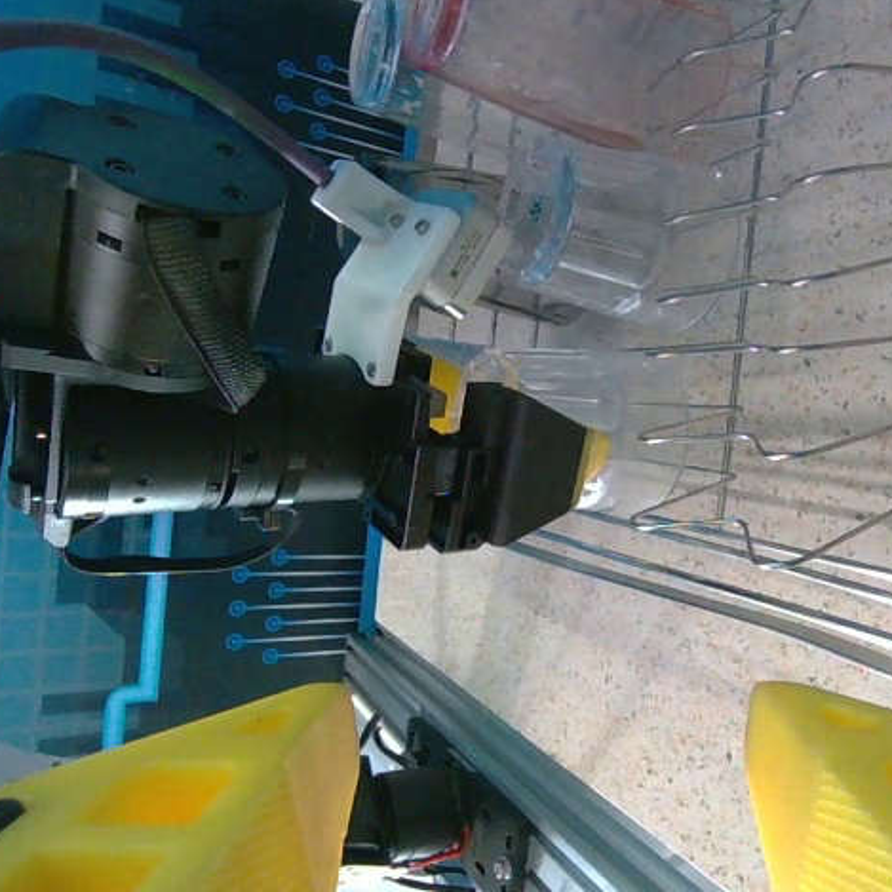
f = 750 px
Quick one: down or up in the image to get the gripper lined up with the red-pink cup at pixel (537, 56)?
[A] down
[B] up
[B] up
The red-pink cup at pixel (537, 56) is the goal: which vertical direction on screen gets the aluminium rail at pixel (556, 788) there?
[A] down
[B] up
[B] up
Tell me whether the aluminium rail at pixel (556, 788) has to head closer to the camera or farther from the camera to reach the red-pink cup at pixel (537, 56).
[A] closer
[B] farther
[A] closer
